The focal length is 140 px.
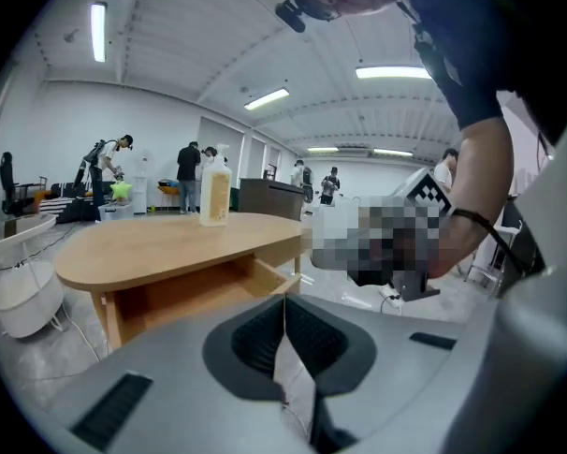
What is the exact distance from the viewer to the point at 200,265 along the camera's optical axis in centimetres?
24.3

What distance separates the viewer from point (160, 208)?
257.3 cm

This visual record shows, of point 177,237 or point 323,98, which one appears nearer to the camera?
point 177,237

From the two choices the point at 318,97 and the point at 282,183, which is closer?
the point at 282,183

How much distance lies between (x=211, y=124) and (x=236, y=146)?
0.975 meters

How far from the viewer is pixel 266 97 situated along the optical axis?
214.0 centimetres

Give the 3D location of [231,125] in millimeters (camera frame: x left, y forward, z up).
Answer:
(1503, 3451, 2936)

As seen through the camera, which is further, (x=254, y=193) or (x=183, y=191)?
(x=183, y=191)

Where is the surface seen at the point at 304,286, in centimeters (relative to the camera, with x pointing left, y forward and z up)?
(-15.4, 98.8, -44.1)

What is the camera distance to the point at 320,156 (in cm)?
522.8

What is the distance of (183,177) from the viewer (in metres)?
2.291

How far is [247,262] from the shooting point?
38.7 centimetres

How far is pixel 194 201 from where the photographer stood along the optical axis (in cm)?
252.6

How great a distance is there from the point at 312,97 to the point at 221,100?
217.2 cm

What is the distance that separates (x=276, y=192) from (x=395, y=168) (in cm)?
505.2

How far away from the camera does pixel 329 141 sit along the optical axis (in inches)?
164.12

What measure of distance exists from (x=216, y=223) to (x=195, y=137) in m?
3.700

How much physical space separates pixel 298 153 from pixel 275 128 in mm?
1516

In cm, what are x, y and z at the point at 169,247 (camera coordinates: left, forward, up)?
(25.7, 26.8, -4.7)

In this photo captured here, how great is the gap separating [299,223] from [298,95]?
3163mm

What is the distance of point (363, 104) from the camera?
204.8cm

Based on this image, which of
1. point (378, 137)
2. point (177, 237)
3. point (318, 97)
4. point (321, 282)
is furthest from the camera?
point (378, 137)

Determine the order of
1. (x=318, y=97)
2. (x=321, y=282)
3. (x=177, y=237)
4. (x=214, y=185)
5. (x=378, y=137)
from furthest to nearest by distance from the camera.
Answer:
(x=378, y=137) → (x=318, y=97) → (x=321, y=282) → (x=214, y=185) → (x=177, y=237)
